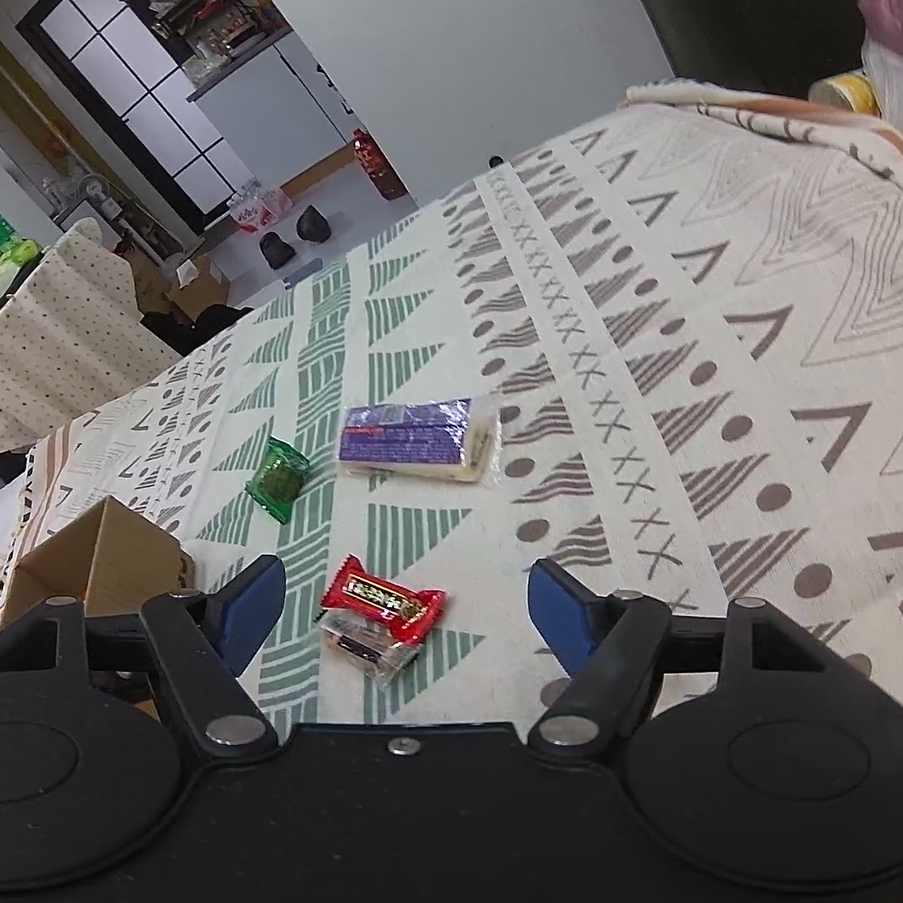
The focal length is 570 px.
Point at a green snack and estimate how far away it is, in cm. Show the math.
Location: (275, 486)
Opposite edges: (264, 508), (294, 449)
Span in pixels = √((294 − 264)² + (508 − 449)²) = 66 px
True span ≈ 5.1 cm
Depth = focal length × true span / span in pixels = 570 × 5.1 / 66 = 44.0 cm
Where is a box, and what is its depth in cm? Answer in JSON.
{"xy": [111, 558], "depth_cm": 34.8}
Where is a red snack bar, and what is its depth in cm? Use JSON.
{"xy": [407, 613], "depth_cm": 28.9}
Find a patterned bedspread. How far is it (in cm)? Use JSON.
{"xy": [736, 352], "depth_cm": 27.8}
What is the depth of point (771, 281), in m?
0.285
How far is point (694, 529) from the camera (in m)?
0.236
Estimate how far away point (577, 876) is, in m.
0.035
